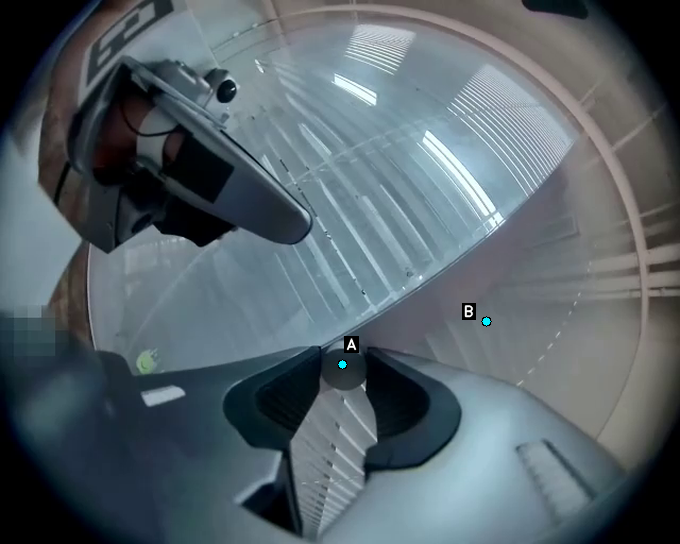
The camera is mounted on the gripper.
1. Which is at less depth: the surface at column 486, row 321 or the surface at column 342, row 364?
The surface at column 342, row 364
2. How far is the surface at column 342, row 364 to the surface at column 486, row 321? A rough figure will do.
Around 6 inches
